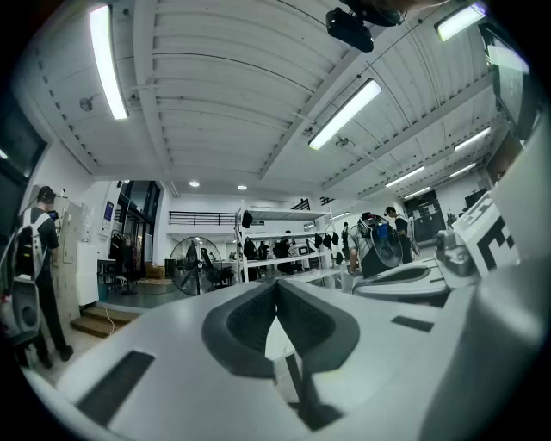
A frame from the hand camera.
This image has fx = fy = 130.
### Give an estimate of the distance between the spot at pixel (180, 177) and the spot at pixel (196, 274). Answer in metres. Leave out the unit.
1.824

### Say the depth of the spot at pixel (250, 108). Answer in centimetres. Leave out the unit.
138.6

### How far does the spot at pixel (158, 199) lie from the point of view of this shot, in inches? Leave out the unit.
211.3

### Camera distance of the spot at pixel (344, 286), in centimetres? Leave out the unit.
195.1

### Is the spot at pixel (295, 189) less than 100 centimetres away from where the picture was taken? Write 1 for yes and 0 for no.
0

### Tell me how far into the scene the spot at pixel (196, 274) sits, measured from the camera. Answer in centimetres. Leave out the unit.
153.7

